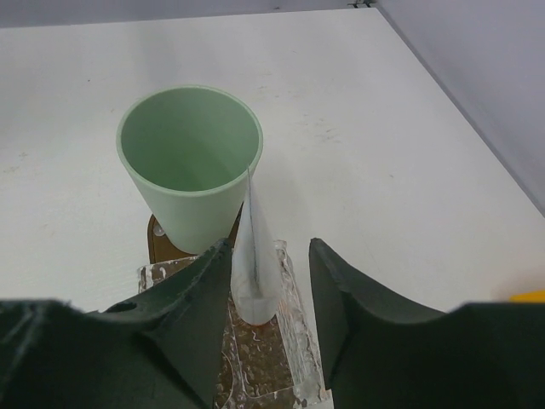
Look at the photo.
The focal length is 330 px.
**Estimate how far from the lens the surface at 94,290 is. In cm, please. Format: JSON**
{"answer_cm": 29.3}

